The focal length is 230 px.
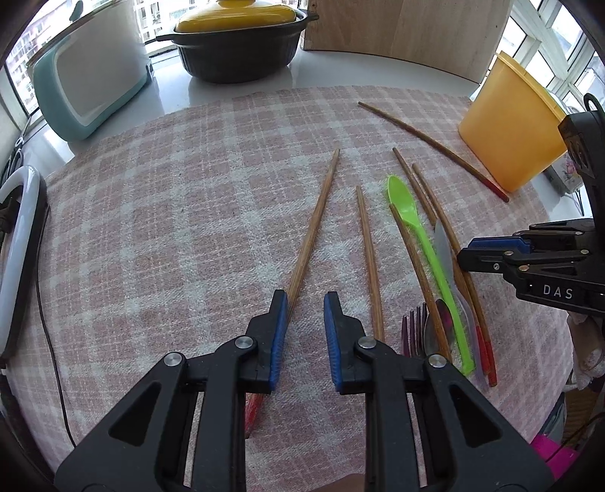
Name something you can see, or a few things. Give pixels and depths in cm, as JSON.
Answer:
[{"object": "lone red-tipped chopstick", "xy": [314, 223], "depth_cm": 15.6}, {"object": "fork", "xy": [412, 329], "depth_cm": 13.1}, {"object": "checked cloth", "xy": [182, 227], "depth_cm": 14.7}]

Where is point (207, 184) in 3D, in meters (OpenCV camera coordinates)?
(-0.073, -0.042, 0.163)

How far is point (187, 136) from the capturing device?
0.179 metres

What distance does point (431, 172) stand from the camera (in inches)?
7.89

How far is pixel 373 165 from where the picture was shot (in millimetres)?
190

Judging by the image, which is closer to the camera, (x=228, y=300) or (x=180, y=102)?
(x=228, y=300)

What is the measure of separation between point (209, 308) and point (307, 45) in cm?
38.3

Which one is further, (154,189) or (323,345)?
(154,189)

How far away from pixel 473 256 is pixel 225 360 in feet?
0.577

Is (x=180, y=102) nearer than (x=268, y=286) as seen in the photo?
No

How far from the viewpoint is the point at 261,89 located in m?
0.220

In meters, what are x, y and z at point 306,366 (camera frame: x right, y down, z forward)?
(0.002, 0.076, 0.125)

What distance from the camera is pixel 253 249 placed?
5.85 inches

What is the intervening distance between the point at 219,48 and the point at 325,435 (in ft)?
1.092

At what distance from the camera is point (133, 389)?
47mm

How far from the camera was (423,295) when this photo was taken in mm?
151

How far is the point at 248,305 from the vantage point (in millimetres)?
135

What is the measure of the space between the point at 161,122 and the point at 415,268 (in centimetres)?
27.1
